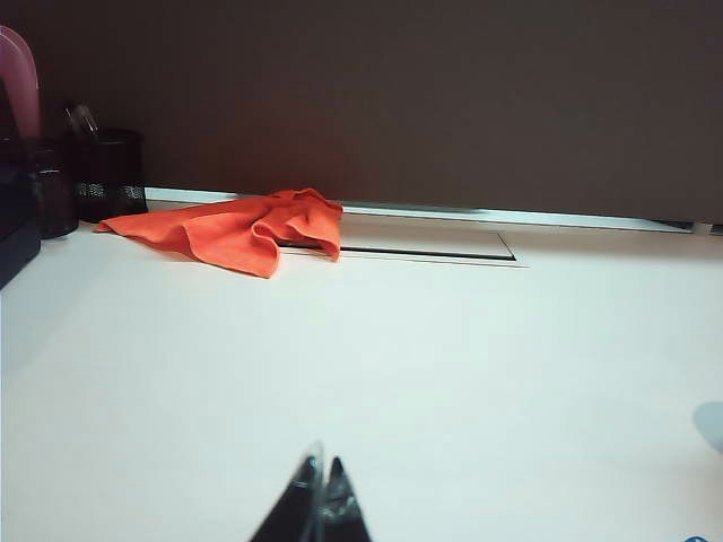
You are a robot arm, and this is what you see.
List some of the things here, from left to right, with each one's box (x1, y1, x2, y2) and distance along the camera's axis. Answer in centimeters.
1. pink plastic object: [0, 26, 41, 139]; 54.2 cm
2. black box: [0, 164, 41, 289]; 49.6 cm
3. black mesh pen holder: [68, 129, 148, 222]; 60.5 cm
4. orange cloth: [95, 189, 342, 278]; 58.8 cm

